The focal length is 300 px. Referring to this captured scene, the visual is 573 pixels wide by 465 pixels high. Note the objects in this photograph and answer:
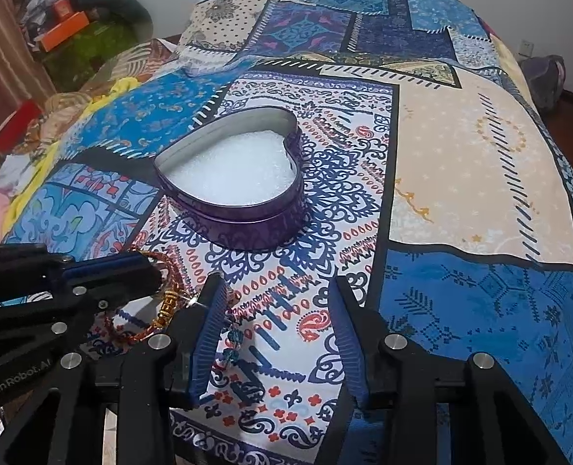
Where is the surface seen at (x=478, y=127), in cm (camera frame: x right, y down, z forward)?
(17.9, -9.3, 22.6)

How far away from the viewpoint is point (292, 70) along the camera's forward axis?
0.294 m

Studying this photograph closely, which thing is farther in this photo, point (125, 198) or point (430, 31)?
point (430, 31)

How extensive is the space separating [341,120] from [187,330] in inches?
8.53

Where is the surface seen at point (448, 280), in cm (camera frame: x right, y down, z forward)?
(8.3, 2.6, 13.9)

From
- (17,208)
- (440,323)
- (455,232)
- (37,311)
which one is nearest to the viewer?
(37,311)

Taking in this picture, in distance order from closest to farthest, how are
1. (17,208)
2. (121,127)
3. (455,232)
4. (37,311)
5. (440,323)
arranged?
1. (37,311)
2. (440,323)
3. (455,232)
4. (121,127)
5. (17,208)

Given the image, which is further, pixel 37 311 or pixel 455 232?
pixel 455 232

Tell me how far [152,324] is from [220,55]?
52.6cm

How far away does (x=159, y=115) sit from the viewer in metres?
0.299

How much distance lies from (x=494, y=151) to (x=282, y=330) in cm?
22.2

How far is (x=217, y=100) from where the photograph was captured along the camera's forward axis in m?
0.277

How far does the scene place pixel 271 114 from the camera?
204 millimetres

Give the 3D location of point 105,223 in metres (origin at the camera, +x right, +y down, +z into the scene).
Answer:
(-0.140, -0.005, 0.206)

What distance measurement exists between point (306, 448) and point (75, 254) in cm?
20.5

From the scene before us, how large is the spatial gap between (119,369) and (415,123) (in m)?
0.263

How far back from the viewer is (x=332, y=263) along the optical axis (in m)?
0.156

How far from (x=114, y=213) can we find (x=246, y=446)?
0.641 ft

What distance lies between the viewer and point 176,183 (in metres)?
0.173

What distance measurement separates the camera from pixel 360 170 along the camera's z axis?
0.204 metres

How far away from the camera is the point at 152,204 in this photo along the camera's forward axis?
0.720 feet

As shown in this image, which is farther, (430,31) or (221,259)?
(430,31)

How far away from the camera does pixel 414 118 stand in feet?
0.777
